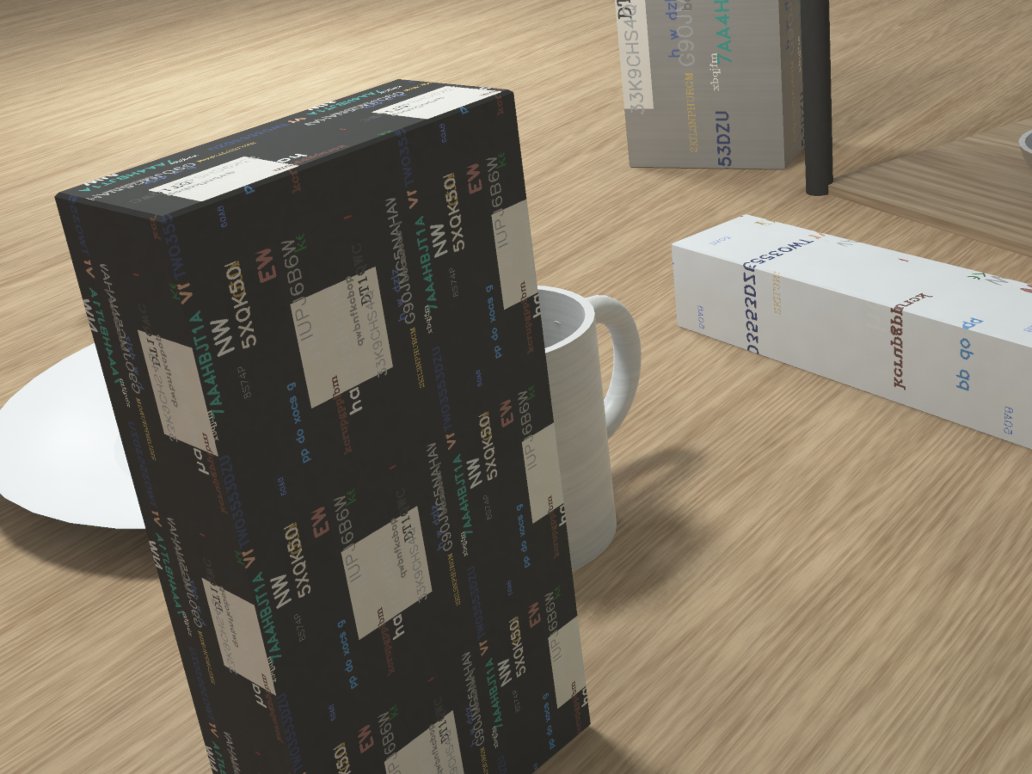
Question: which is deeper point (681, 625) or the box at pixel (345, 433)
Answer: point (681, 625)

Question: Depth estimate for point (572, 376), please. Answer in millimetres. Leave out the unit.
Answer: 421

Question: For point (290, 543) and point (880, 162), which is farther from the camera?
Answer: point (880, 162)

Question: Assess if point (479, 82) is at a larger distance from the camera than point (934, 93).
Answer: yes

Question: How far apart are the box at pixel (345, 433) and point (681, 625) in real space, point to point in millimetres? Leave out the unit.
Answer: 165

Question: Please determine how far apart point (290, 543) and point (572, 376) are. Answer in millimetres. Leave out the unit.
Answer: 159

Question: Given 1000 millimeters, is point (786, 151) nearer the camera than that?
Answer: yes

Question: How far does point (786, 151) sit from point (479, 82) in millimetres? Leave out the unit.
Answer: 383

